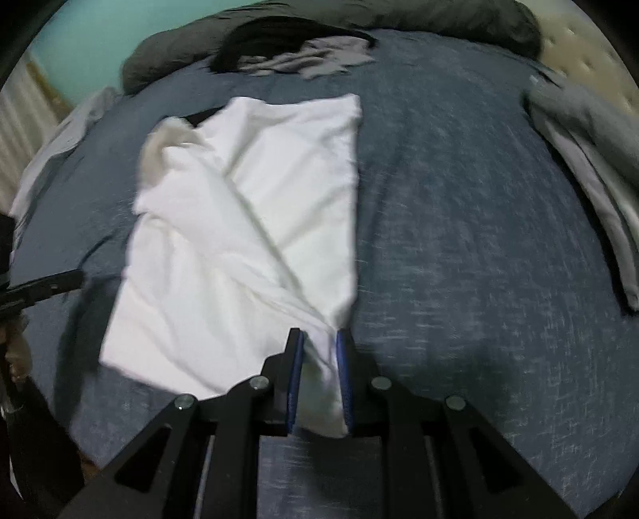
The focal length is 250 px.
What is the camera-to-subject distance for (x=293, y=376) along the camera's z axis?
0.286ft

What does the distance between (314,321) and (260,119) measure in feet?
0.821

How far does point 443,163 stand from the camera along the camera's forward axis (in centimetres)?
21.0

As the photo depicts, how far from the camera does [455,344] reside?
0.475ft

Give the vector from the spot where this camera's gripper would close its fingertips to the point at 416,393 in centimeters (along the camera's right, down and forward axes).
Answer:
(5.6, 3.5, 0.6)

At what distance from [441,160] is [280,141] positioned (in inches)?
6.68

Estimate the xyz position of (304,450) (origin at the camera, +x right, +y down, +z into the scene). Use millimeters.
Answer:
(-12, 107, 128)

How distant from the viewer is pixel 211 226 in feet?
0.559

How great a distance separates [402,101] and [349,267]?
0.277m

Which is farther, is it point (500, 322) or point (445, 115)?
point (445, 115)

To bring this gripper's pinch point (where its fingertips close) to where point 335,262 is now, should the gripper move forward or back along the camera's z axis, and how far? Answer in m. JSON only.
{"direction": "forward", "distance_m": 0.040}

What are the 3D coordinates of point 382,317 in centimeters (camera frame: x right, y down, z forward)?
(3.8, 2.6, 15.9)

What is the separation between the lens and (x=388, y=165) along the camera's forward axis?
0.216 metres

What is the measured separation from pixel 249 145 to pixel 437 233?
213mm

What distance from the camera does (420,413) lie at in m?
0.065

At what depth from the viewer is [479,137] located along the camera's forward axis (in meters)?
0.226

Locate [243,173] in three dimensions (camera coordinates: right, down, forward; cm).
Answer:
(-8.0, -10.3, 22.0)

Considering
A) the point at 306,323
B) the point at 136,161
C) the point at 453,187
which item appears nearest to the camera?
the point at 306,323

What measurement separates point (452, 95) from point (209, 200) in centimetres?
38.6

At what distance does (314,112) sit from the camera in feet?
0.830

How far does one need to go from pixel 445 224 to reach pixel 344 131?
0.146 m

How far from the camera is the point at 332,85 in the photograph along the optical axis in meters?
0.309

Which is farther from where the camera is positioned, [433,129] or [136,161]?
[136,161]

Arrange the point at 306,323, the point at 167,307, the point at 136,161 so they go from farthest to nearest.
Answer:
1. the point at 136,161
2. the point at 167,307
3. the point at 306,323

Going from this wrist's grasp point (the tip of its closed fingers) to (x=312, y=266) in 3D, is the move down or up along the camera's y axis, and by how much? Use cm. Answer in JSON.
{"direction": "up", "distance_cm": 4.5}

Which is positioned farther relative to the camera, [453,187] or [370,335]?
[453,187]

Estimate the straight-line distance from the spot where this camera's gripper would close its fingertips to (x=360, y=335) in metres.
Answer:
0.035
